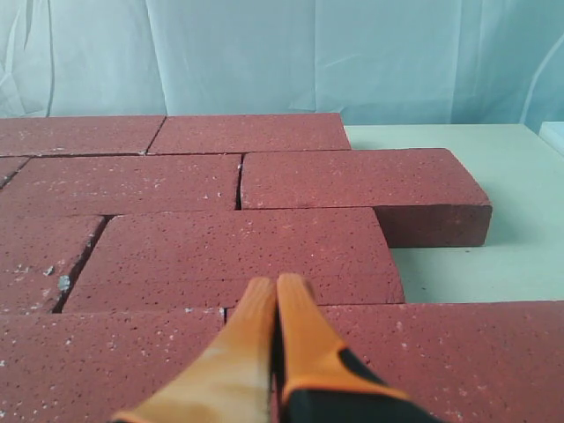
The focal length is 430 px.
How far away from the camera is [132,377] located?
10.03 inches

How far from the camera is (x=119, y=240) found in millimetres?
363

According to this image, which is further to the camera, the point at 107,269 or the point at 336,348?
the point at 107,269

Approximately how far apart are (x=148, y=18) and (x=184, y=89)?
0.11 metres

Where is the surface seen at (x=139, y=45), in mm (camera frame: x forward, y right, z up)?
(658, -213, 222)

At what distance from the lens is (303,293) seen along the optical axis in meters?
0.10

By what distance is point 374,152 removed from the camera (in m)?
0.49

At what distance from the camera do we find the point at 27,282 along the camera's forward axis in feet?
1.06

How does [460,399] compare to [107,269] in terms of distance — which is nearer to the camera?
[460,399]

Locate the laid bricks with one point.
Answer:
(238, 252)

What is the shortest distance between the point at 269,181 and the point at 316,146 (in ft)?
0.32

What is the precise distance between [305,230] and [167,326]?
0.463 ft

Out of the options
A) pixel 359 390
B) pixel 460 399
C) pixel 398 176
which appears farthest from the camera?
pixel 398 176

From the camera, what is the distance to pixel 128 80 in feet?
2.25

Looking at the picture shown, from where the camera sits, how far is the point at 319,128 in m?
0.55

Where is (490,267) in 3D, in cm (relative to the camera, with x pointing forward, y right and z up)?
(40.8, 19.5, -7.0)

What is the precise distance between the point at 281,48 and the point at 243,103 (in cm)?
10.6

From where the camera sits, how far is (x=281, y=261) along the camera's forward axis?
340 mm
